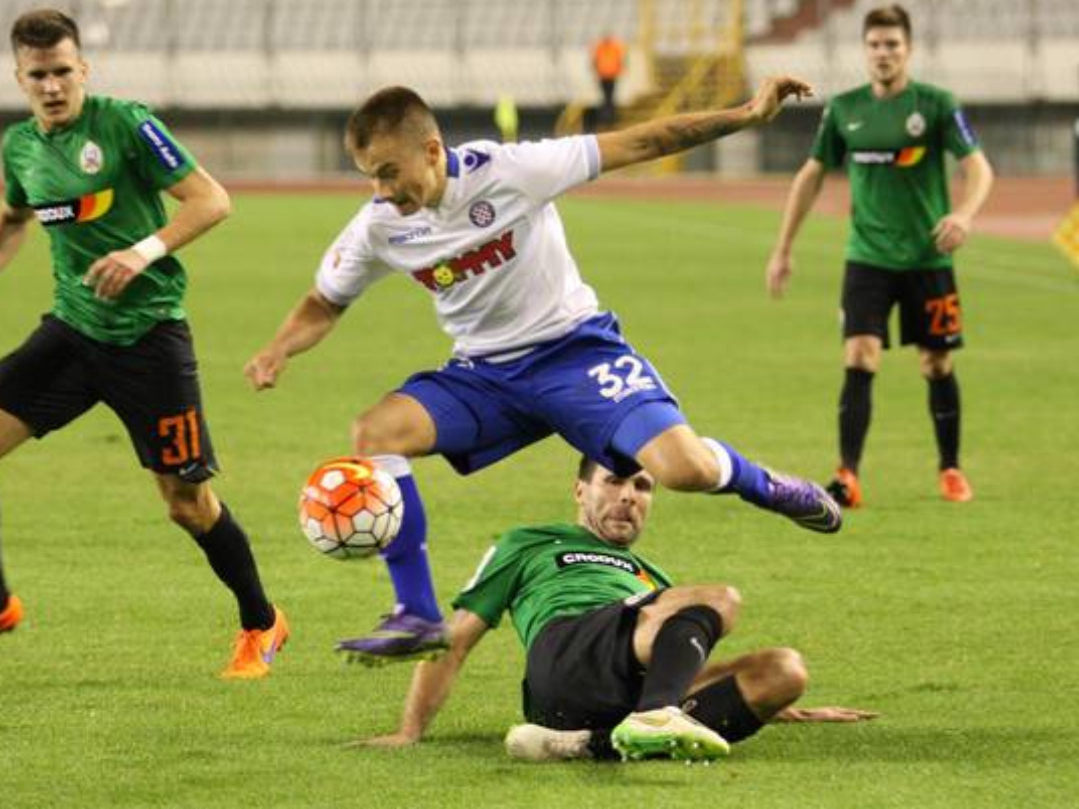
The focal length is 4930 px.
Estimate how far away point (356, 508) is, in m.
13.898
